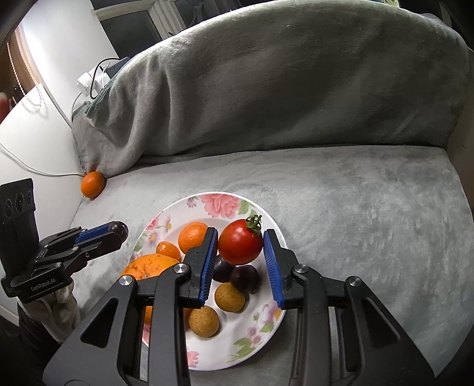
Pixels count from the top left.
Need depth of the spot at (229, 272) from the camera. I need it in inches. 5.8 in from the camera.
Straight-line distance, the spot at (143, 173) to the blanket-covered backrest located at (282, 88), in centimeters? Roughly 30.4 cm in a straight line.
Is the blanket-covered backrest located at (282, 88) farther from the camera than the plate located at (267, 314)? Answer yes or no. yes
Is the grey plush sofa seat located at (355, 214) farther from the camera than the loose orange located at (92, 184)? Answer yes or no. no
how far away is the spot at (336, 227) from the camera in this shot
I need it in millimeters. Close to 156 mm.
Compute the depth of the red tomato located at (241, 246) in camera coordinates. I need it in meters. 0.112 m from the camera.
